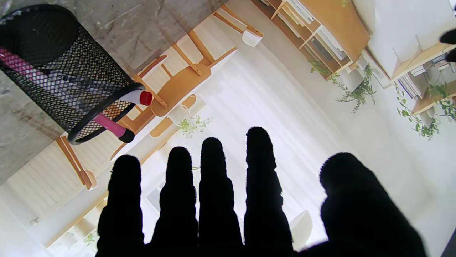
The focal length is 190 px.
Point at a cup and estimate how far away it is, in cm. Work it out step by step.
Pixel: (67, 71)
Edge pixels: (38, 106), (100, 45)
Apparent size = √((100 − 38)² + (106 − 45)²) = 87 px
Actual size ≈ 7.9 cm
Distance = focal length × actual size / apparent size = 190 × 7.9 / 87 = 17.3 cm
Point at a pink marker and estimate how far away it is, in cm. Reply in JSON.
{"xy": [107, 124], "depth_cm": 22.1}
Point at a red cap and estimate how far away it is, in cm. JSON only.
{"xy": [146, 98], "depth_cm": 19.0}
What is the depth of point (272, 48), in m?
0.517
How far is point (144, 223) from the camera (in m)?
0.464
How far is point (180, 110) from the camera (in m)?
0.476
